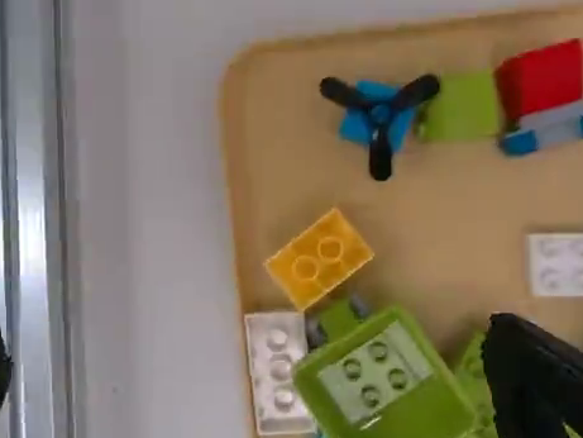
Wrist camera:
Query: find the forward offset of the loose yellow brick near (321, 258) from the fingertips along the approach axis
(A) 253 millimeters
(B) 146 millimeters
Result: B
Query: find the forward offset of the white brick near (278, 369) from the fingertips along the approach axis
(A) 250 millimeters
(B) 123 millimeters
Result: B
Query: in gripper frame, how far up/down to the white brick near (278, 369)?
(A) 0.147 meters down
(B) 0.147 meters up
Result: A
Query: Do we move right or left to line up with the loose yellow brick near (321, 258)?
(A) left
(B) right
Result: B
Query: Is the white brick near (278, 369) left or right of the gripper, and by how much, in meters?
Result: 0.018 meters to the right
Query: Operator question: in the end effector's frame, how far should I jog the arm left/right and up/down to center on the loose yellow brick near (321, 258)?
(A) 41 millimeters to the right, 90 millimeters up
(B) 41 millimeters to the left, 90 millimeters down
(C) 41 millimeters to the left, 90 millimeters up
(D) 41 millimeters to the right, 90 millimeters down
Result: D
